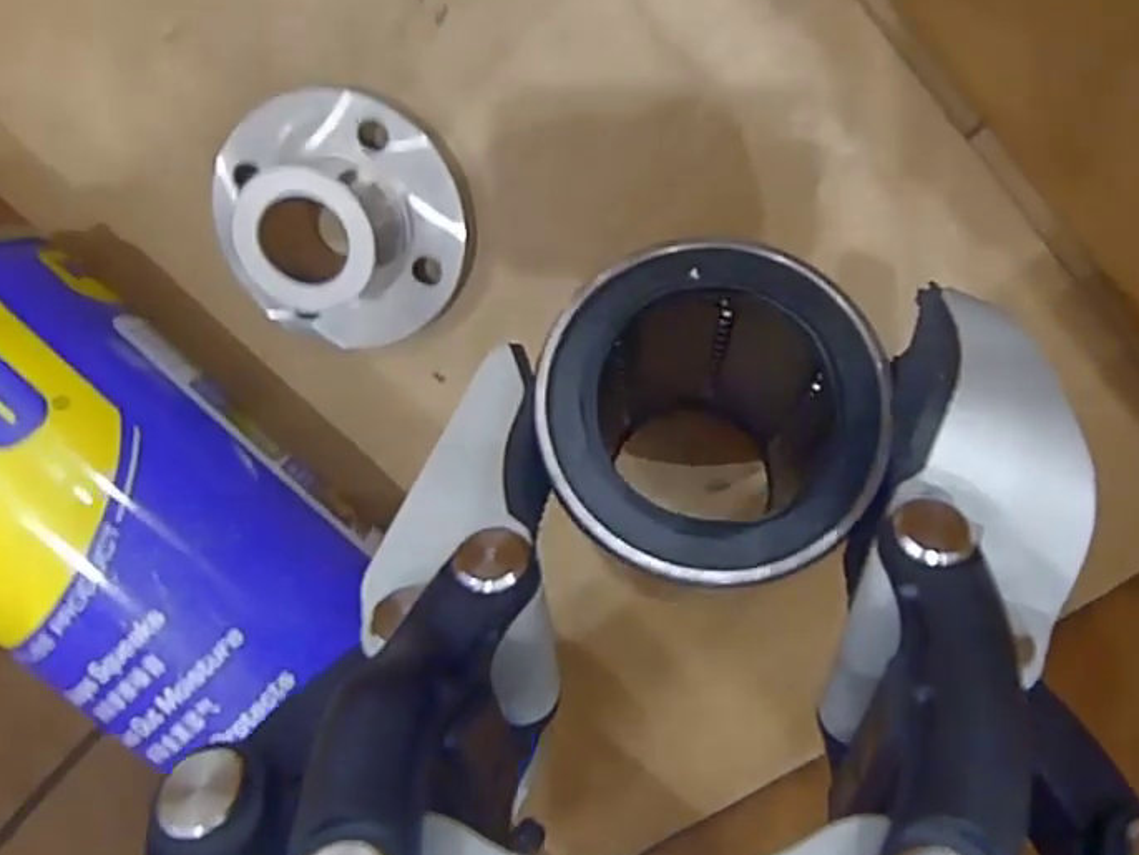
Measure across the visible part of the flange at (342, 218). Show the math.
True span ≈ 5.7 cm
Edges: (342, 88), (342, 349)
Span in the image = 349 - 88 = 261 px
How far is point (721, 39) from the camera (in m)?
0.157
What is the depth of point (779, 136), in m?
0.163
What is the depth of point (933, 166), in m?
0.162
